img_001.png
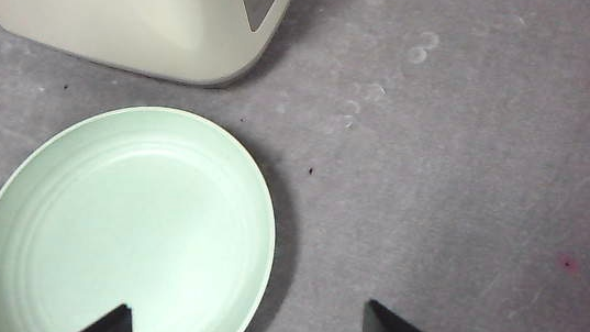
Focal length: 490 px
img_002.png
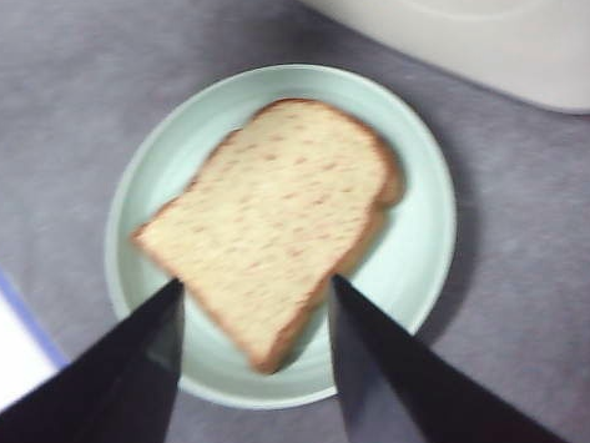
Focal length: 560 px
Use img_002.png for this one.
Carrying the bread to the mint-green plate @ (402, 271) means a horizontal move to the right in the frame.
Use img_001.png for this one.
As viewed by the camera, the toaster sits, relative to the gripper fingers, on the left.
